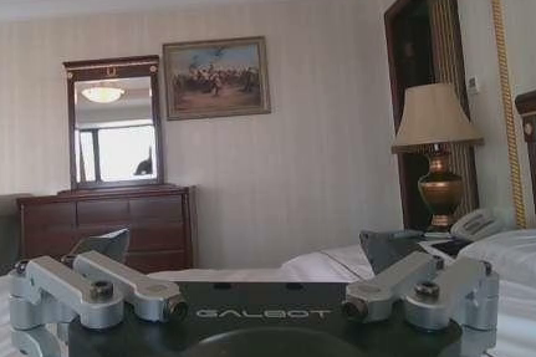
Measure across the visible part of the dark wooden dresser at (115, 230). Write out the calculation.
Physical span ≈ 112.1 cm
Endpoints: (22, 235), (195, 226)
Span in pixels = √((195 − 22)² + (235 − 226)²) = 173 px
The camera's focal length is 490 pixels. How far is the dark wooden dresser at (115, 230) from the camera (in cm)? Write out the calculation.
Distance = focal length × physical span / span in pixels = 490 × 112.1 / 173 = 317.5 cm
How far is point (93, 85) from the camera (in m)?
3.610
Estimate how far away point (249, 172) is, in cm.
356.7
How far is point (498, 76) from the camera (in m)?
2.140
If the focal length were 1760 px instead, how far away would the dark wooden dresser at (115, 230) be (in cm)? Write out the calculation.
Distance = focal length × physical span / span in pixels = 1760 × 112.1 / 173 = 1140.4 cm
